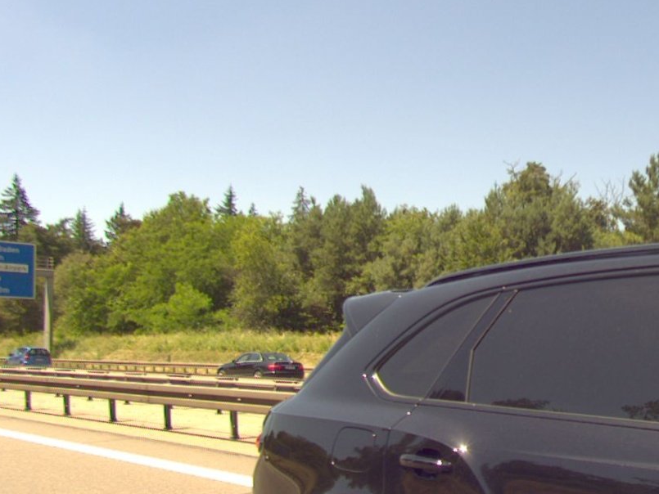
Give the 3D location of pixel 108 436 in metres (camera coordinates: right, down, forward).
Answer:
(-3.17, 2.74, 12.70)

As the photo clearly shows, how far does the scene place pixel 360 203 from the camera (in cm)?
7805

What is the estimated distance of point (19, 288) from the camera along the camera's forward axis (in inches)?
2901

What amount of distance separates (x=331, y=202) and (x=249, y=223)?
789 cm

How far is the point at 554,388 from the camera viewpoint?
316 cm

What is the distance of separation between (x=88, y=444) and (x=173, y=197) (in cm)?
7356

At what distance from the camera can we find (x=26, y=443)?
12297 millimetres

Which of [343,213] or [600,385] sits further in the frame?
[343,213]

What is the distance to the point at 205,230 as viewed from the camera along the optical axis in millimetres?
79795

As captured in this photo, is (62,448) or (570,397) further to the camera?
(62,448)

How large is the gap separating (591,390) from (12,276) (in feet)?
247

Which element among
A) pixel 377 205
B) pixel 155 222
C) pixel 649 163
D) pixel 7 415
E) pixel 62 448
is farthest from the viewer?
pixel 155 222

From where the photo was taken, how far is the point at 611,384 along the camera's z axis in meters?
3.64

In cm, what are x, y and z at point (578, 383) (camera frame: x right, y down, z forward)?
(109, 57, 343)

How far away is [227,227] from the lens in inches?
3132

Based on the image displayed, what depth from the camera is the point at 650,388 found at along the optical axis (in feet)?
10.7

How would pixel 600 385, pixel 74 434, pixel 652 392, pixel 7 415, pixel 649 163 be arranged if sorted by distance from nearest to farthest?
1. pixel 652 392
2. pixel 600 385
3. pixel 74 434
4. pixel 7 415
5. pixel 649 163

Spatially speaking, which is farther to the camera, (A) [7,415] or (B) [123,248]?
(B) [123,248]

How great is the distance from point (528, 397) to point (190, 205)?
8196 centimetres

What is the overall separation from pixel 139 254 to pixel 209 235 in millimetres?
9046

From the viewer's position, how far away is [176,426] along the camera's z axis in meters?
14.1

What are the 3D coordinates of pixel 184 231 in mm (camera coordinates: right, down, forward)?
(-12892, -1209, 80361)

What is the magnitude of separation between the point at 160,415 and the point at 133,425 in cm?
187
